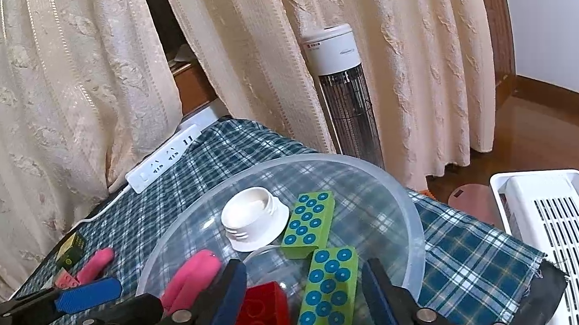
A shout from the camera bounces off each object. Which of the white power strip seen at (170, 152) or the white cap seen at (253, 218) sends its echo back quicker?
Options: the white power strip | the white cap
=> the white cap
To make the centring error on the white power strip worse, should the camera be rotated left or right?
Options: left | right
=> right
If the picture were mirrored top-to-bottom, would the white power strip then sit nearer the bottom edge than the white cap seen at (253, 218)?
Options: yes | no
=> yes
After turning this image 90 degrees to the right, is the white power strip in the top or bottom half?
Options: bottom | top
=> top
